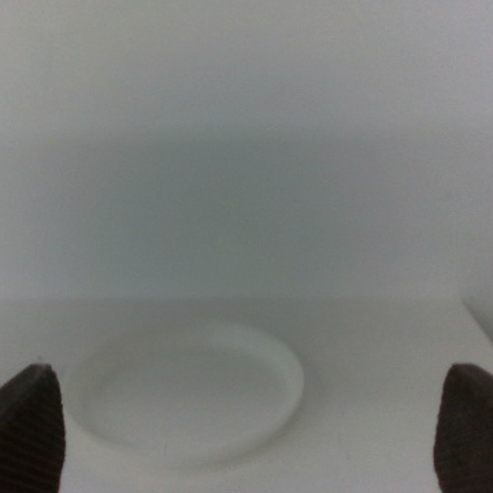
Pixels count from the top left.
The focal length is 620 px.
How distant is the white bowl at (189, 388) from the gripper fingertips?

38.7 centimetres.

